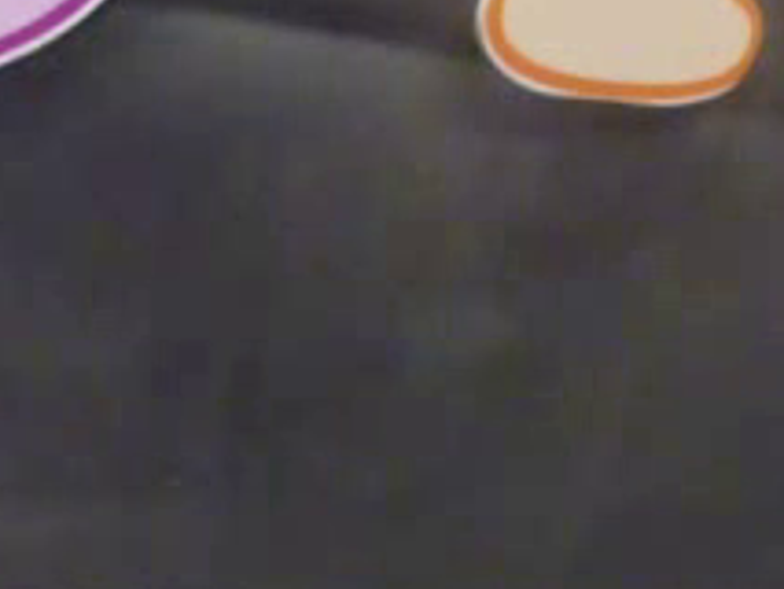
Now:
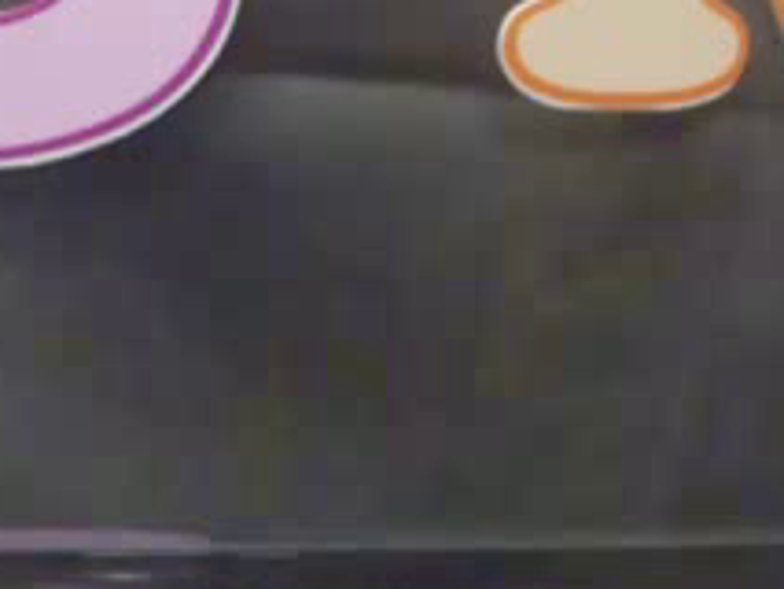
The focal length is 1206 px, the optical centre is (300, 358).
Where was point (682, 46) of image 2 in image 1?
[688, 31]
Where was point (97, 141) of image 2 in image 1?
out of view
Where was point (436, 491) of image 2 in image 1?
[316, 513]
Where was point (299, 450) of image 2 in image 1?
[162, 460]
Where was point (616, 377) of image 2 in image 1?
[539, 400]
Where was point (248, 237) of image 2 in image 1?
[127, 209]
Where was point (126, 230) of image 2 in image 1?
out of view
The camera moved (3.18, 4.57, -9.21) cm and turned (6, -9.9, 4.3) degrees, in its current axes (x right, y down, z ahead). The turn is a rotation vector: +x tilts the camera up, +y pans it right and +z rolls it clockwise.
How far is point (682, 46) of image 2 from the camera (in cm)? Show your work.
Same point in image 1: (688, 31)
Lens distortion: too large to triangulate
Depth ≈ 45.3 cm
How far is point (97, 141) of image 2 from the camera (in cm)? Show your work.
Same point in image 1: out of view, so can't triangulate
Depth ≈ 50.1 cm
